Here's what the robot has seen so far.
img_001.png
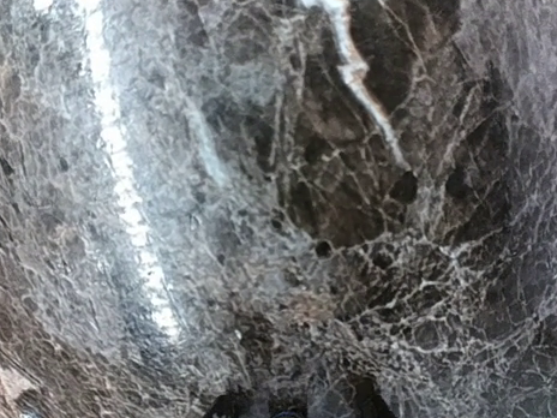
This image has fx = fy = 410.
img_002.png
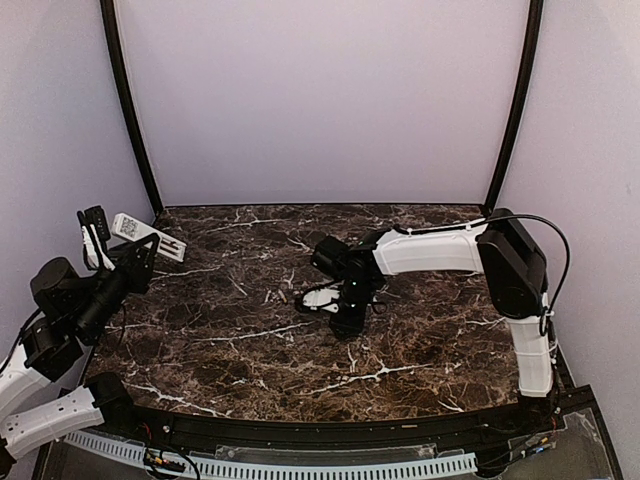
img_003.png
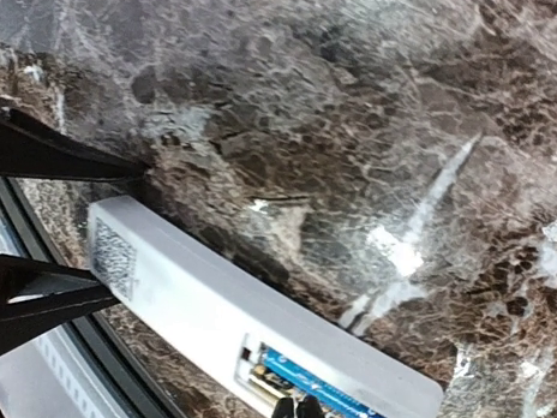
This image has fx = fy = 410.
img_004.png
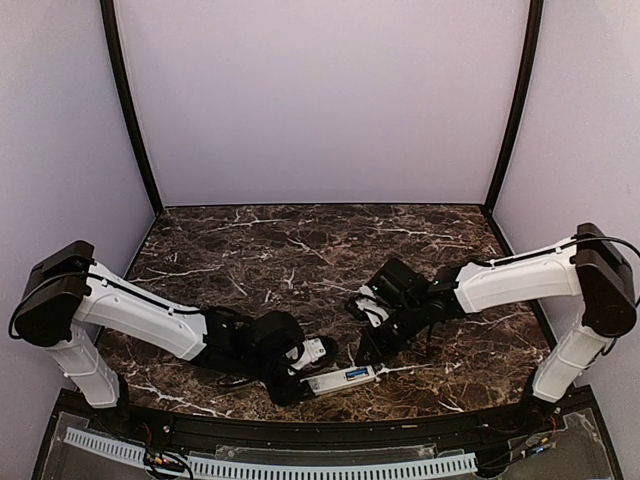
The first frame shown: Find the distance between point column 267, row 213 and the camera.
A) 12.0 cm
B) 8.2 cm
B) 8.2 cm
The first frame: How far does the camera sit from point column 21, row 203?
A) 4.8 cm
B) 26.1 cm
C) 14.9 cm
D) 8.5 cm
D) 8.5 cm
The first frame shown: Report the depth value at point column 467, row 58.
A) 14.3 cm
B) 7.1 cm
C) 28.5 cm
B) 7.1 cm
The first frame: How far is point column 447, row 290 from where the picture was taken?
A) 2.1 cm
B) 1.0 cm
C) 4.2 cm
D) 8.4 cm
D) 8.4 cm
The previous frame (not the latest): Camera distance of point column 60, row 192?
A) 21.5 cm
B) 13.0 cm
A) 21.5 cm
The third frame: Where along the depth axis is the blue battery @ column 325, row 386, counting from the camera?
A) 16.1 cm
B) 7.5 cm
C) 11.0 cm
C) 11.0 cm
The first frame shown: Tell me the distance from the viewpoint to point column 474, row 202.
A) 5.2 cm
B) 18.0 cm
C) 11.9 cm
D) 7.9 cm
D) 7.9 cm
